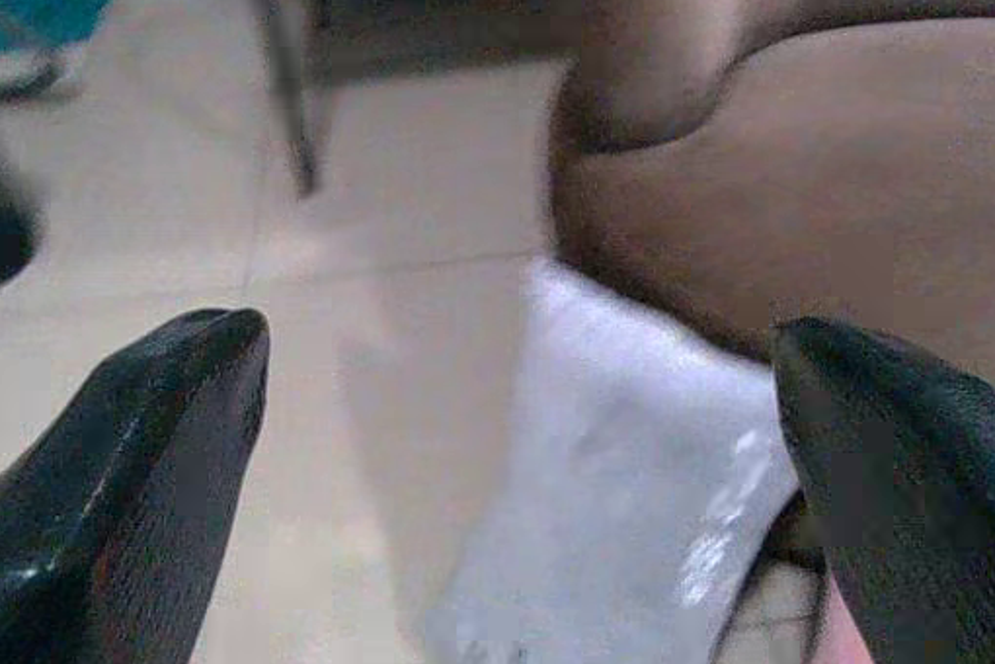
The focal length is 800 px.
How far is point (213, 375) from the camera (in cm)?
8.2
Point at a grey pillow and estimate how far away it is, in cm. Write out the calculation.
Position in the image: (635, 520)
Edge pixels: (505, 485), (751, 559)
Size in the image = √((751 - 505)² + (559 - 485)²) = 257 px
Real size ≈ 19.6 cm
Depth = focal length × real size / size in the image = 800 × 19.6 / 257 = 61.0 cm
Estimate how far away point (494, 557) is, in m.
0.667
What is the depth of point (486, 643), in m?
0.670
